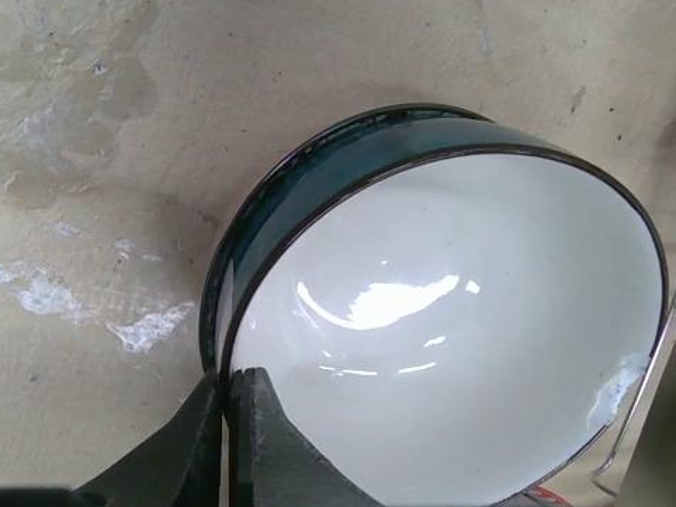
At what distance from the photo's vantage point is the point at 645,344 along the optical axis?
0.594ft

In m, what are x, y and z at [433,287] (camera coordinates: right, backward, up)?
(0.028, -0.184, -0.010)

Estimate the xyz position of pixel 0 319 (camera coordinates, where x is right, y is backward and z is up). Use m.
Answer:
(-0.111, -0.186, -0.022)

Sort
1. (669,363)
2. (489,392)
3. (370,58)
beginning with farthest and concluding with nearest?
(669,363) > (370,58) > (489,392)

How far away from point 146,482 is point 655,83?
0.269m

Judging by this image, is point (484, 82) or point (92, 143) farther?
point (484, 82)

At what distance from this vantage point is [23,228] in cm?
18.0

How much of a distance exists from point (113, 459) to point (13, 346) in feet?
0.202

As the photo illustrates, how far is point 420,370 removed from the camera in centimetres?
18.8

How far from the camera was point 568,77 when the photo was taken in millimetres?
250

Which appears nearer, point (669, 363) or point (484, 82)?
point (484, 82)

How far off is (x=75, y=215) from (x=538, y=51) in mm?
180

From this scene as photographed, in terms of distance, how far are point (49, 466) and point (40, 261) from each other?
0.082m

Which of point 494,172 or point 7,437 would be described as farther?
point 7,437

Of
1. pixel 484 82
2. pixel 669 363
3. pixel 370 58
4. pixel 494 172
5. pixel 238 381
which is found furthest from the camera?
pixel 669 363

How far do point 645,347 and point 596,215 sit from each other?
0.044 metres

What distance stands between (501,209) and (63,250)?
135 millimetres

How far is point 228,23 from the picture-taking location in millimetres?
187

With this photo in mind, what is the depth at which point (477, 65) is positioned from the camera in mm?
230

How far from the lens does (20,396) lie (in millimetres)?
197

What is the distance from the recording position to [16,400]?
197 millimetres

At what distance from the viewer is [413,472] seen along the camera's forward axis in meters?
0.182

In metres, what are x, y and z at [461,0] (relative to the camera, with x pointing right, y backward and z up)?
(0.042, -0.219, 0.088)
